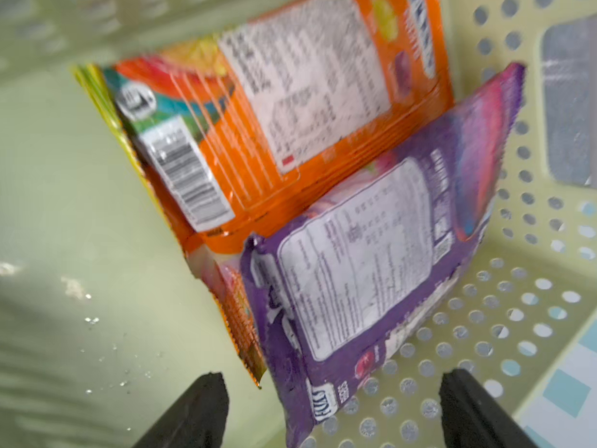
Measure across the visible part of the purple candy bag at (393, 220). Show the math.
True span ≈ 15.6 cm
Endpoints: (264, 354), (521, 90)
Span in the image = √((521 − 264)² + (354 − 90)²) = 368 px
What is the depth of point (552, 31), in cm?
15.0
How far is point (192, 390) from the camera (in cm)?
8.1
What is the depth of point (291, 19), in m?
0.114
